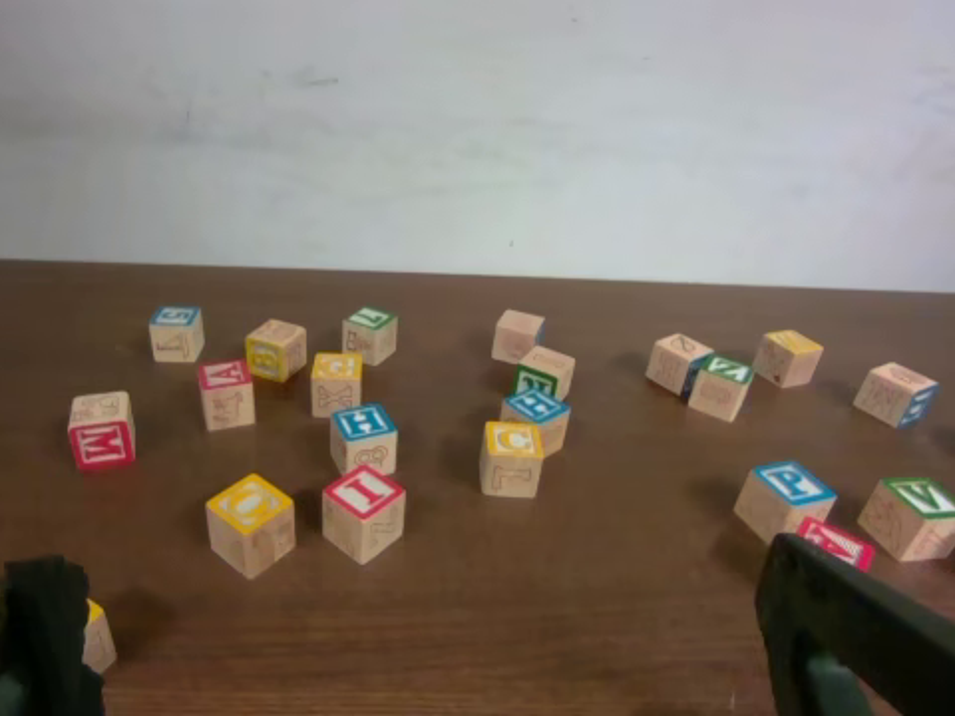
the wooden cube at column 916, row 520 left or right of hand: Right
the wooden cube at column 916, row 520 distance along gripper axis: 19 cm
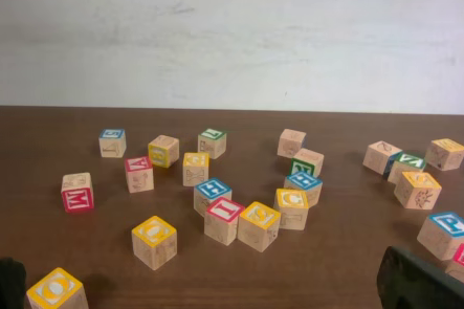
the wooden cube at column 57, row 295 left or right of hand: Left
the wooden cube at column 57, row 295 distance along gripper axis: 11 cm
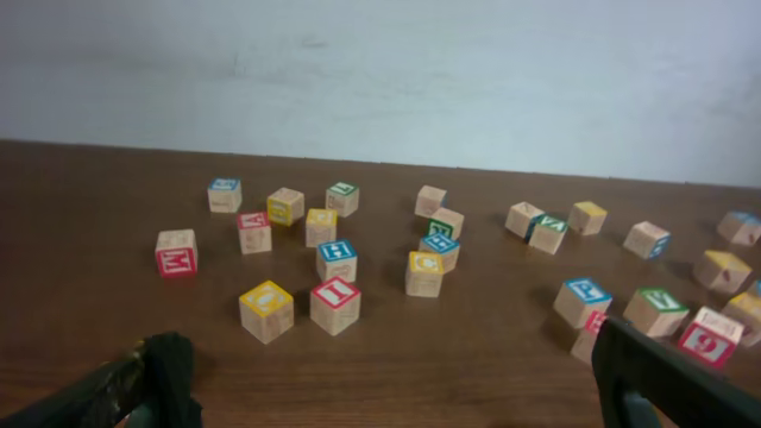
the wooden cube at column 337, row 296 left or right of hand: Left
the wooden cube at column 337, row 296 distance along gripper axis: 18 cm
